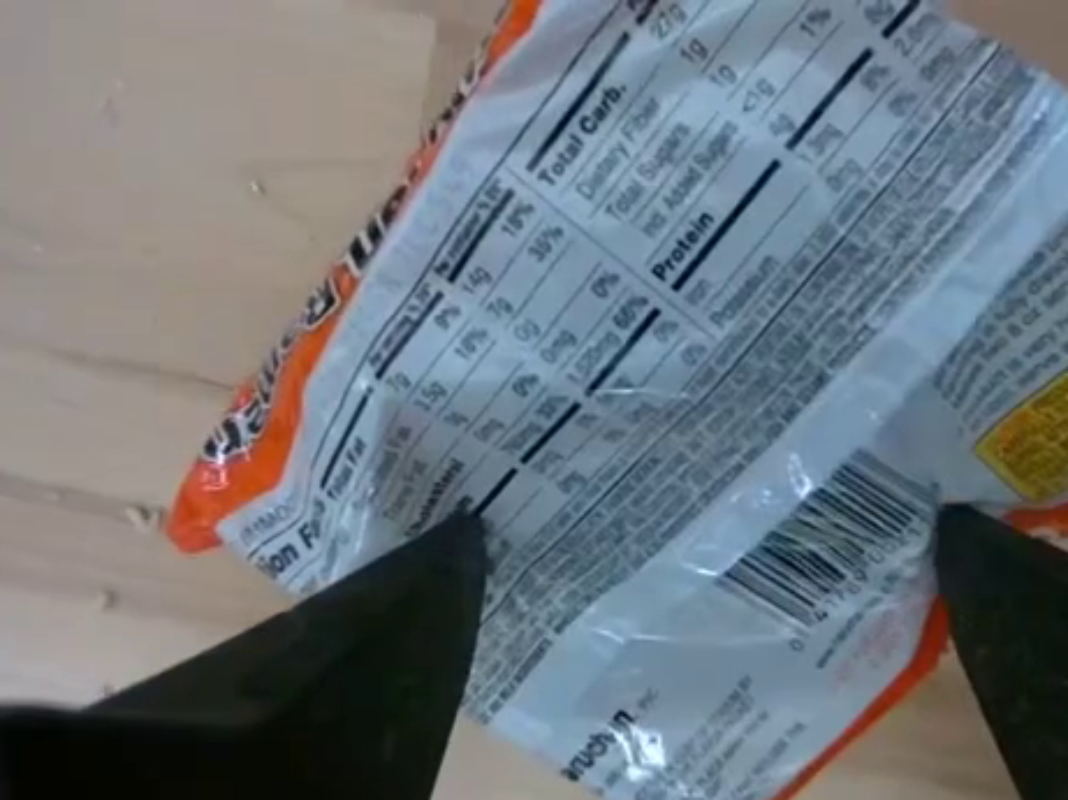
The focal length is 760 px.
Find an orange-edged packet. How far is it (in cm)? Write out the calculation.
Location: (735, 300)
Endpoints: (513, 739), (995, 43)
Span in pixels = √((995 - 513)² + (739 - 43)²) = 847 px
Actual span ≈ 11.0 cm
Distance = focal length × actual span / span in pixels = 760 × 11.0 / 847 = 9.9 cm
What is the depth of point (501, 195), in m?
0.091
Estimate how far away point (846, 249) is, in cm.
9.0
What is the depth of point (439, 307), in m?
0.095
